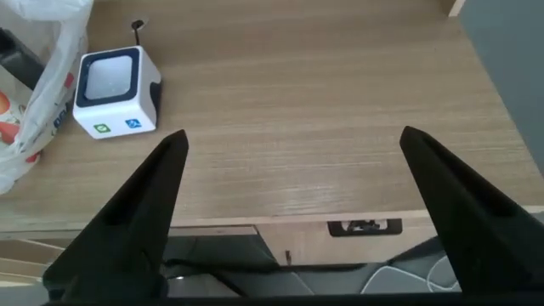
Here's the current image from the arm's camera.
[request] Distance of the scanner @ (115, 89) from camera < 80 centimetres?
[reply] yep
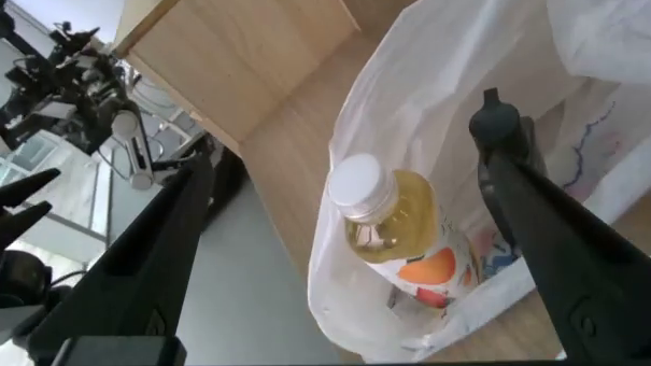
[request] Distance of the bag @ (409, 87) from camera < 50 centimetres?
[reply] yep
